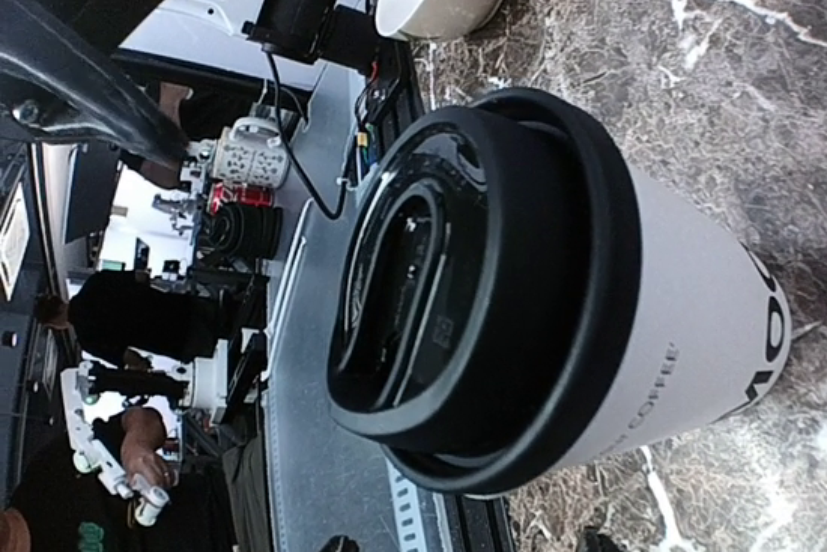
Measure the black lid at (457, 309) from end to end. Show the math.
True size ≈ 6.2 cm
Opposite edges: (424, 451), (503, 118)
Apparent size = √((503 - 424)² + (451 - 118)²) = 342 px
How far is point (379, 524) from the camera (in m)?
0.370
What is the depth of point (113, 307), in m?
2.193
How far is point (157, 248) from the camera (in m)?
3.205
